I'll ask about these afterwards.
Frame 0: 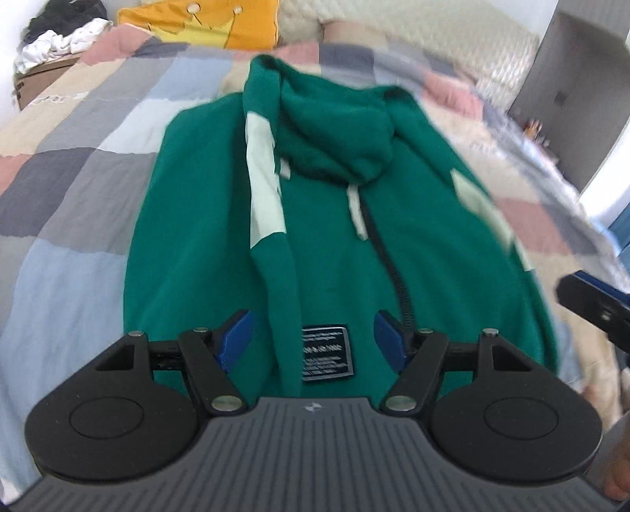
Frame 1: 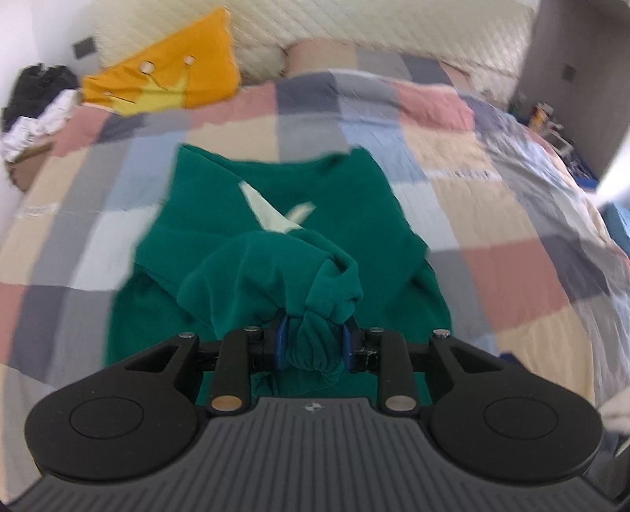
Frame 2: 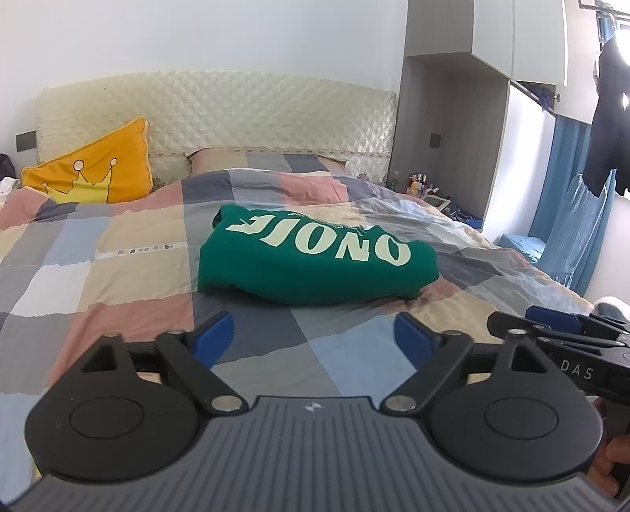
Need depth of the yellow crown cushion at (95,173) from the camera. 84.9 centimeters
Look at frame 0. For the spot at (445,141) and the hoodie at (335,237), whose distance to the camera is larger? the spot at (445,141)
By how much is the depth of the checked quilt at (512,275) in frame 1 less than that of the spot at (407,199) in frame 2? 75.8 centimeters
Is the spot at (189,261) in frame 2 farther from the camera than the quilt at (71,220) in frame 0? yes
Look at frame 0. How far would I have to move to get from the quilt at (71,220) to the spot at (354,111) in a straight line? 40.5 centimeters
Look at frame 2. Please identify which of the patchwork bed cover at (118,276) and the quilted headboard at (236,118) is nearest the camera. the patchwork bed cover
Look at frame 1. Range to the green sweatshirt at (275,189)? 50.1 centimeters
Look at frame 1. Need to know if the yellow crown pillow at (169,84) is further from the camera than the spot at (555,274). yes
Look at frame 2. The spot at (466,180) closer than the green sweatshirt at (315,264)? no
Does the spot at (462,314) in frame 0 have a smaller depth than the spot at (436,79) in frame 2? yes
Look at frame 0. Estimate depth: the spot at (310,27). 90.7 centimeters
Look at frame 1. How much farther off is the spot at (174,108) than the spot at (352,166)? 27.6 centimeters
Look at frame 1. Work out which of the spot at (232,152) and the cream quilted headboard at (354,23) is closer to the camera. the spot at (232,152)
